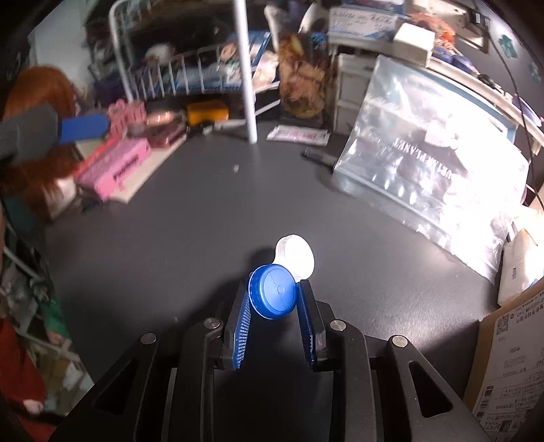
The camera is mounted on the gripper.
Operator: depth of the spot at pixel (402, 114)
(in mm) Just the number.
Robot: 158
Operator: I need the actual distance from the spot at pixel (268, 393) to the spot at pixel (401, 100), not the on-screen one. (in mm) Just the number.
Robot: 276
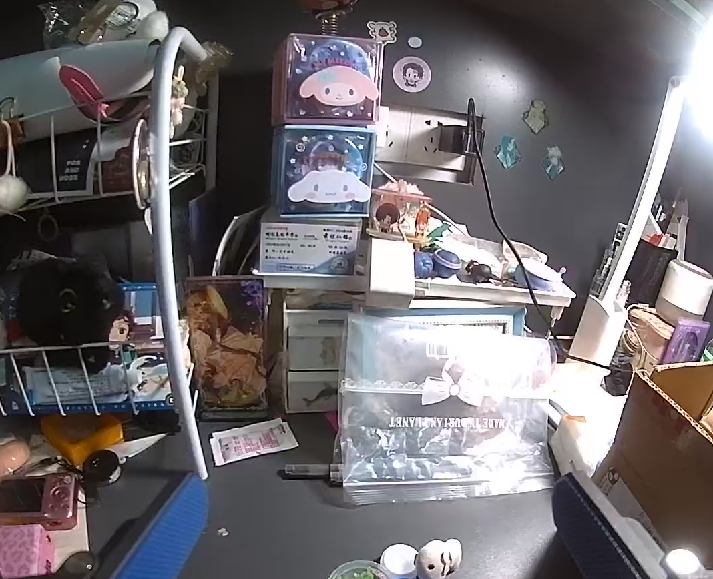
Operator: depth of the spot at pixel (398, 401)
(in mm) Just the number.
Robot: 359
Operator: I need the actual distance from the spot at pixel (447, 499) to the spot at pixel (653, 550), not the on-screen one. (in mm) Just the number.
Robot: 306
